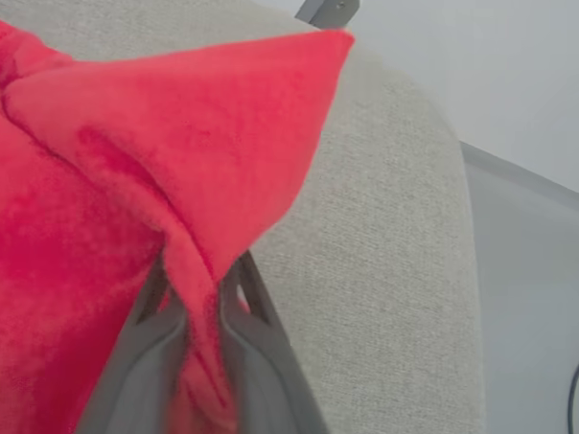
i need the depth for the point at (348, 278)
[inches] 11.6 in.
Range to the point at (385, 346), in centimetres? 29.1 cm.
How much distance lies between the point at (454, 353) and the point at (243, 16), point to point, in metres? 0.257 m.
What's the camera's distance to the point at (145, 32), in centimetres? 27.9 cm.
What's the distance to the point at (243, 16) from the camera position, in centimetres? 33.1 cm.
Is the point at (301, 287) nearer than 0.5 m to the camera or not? Yes.
